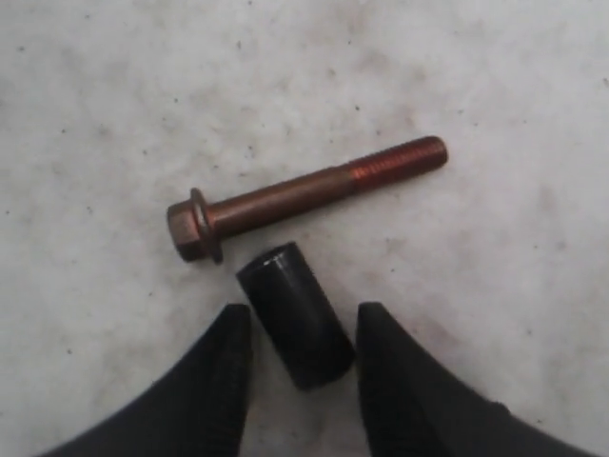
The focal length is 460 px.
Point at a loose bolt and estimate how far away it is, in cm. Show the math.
Position in the image: (305, 195)
Edge pixels: (171, 232), (406, 180)
Size in the image = sqrt((406 - 171)^2 + (232 - 180)^2) = 241 px
Physical size ≈ 6.2 cm
Distance = focal length * physical size / size in the image = 460 * 6.2 / 241 = 11.8 cm
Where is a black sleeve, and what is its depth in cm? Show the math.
Position in the image: (295, 329)
Edge pixels: (268, 334), (329, 300)
Size in the image = sqrt((329 - 268)^2 + (334 - 300)^2) = 70 px
Physical size ≈ 1.7 cm
Distance = focal length * physical size / size in the image = 460 * 1.7 / 70 = 11.2 cm
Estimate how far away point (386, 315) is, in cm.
10.7
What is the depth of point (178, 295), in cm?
12.6
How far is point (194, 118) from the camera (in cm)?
12.5
